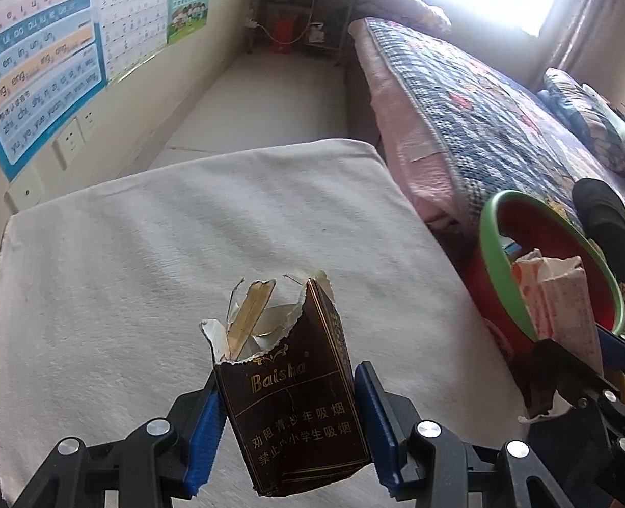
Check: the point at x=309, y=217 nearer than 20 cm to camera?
no
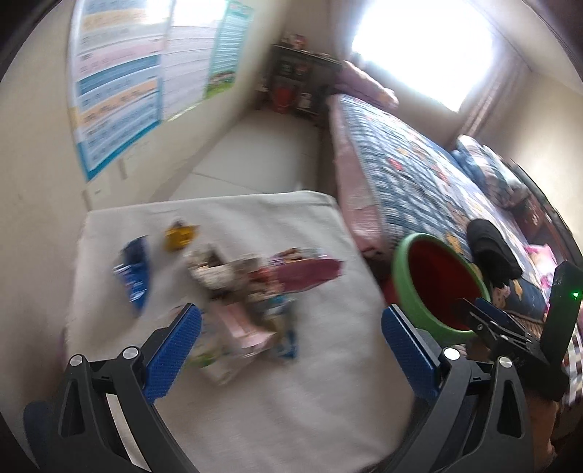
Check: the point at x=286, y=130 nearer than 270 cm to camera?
yes
